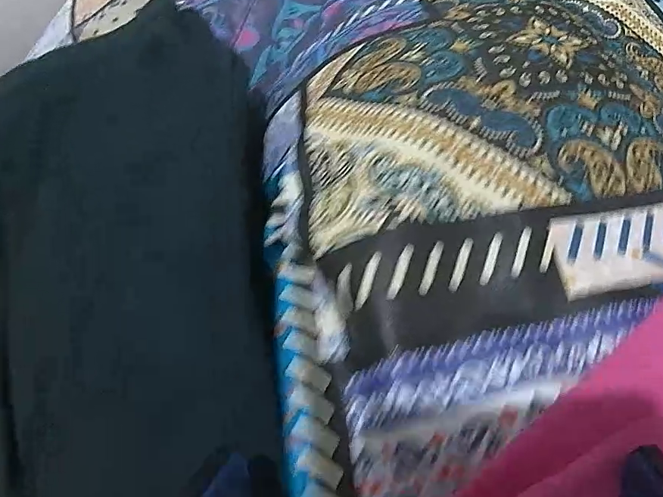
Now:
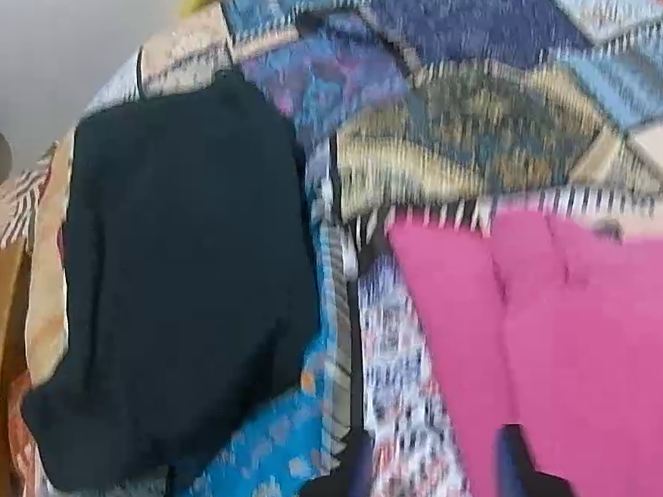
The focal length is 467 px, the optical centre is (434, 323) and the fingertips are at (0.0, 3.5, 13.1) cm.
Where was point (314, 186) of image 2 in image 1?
[275, 173]
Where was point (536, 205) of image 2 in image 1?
[641, 230]
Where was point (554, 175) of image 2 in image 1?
out of view
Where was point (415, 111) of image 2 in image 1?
[435, 52]
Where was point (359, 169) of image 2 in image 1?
[342, 159]
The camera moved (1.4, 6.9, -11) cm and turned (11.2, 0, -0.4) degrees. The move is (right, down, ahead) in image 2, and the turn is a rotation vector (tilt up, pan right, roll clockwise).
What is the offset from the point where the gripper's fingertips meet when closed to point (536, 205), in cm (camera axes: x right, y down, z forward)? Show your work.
Same point in image 1: (641, 230)
Lens distortion: noticeable, but triangulation still works here
Without the rotation = (641, 230) rotated by (-11.2, 0, 0.4) degrees = (637, 324)
Shift in y = 324 - 205 = 119 px
Pixels from centre = 324 - 323 = 1 px
Depth = (focal length × move down - pixels from centre × move ahead) / shift = (467 × 6.9 - 1 × (-11)) / 119 = (3222.3 - (-11)) / 119 = 3233.3 / 119 = 27.2 cm
Right of the camera ≈ 6.1 cm
Down from the camera ≈ -7.1 cm
Offset = (right, down, depth) - fingertips = (6.1, -7.1, 27.2) - (0.0, 3.5, 13.1) = (6.1, -10.6, 14.1) cm
Is that point where the fingertips would close? no
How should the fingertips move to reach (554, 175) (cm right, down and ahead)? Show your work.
Same point in image 1: out of view, so can't triangulate
Depth ≈ 27.8 cm
Right of the camera ≈ 7.6 cm
Down from the camera ≈ -9.4 cm
Offset = (right, down, depth) - fingertips = (7.6, -9.4, 27.8) - (0.0, 3.5, 13.1) = (7.6, -12.9, 14.7) cm
Is that point where the fingertips would close? no
